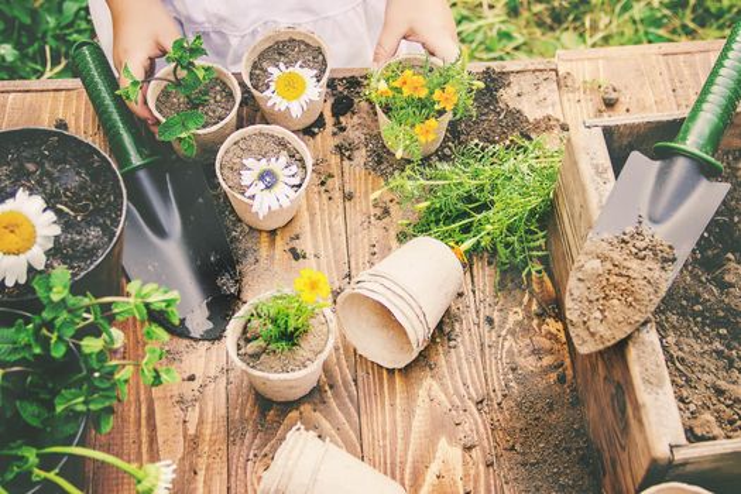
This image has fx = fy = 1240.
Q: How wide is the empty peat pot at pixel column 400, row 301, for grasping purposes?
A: 2.8 inches
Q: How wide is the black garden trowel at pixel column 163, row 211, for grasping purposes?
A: 3.0 inches
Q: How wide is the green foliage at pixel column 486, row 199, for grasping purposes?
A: 4.1 inches
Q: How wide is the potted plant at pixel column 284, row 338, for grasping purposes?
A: 3.1 inches
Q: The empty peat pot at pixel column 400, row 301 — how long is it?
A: 4.4 inches
